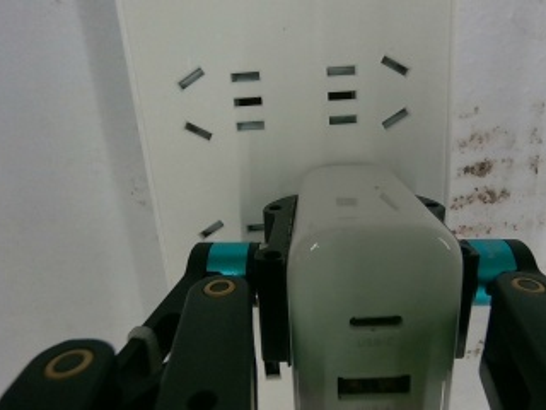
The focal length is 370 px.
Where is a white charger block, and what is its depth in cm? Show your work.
Location: (374, 291)
Edge pixels: (289, 287), (461, 287)
Size in pixels = 461 - 289 = 172 px
True size ~ 3.0 cm
Depth = focal length * true size / size in pixels = 370 * 3.0 / 172 = 6.5 cm
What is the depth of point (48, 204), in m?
0.135
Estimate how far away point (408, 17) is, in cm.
9.5
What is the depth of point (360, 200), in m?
0.069
